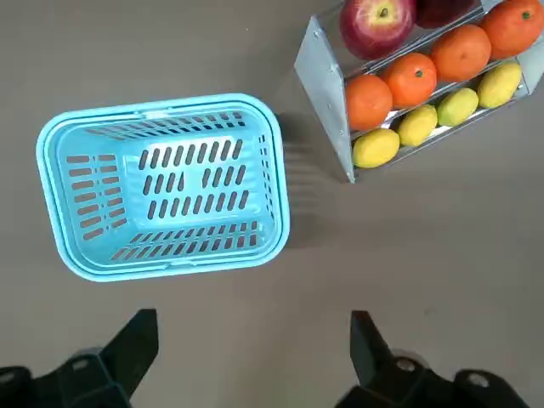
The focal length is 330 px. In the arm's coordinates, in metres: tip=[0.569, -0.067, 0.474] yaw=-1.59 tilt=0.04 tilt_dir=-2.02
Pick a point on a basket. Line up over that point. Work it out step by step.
Basket: at (166, 270)
Going straight down, the gripper lands at: (264, 201)
Offset right in the image ~ -0.136 m
Offset up in the image ~ -0.077 m
Image right, in the arm's axes = (cos(yaw), sin(yaw)) = (cos(-1.59), sin(-1.59)) = (-0.019, -1.000)
Image up, in the arm's axes = (-sin(yaw), cos(yaw)) = (1.000, -0.019)
Move = offset right * image right + offset up * image up = -0.136 * (-0.019, -1.000) + (-0.077) * (1.000, -0.019) = (-0.074, 0.137) m
Goal = tip + move = (0.569, -0.067) + (-0.074, 0.137) = (0.495, 0.070) m
Length of the move = sqrt((-0.074)**2 + 0.137**2) = 0.156 m
Lined up already (within 0.02 m)? 0.156 >= 0.02, so no
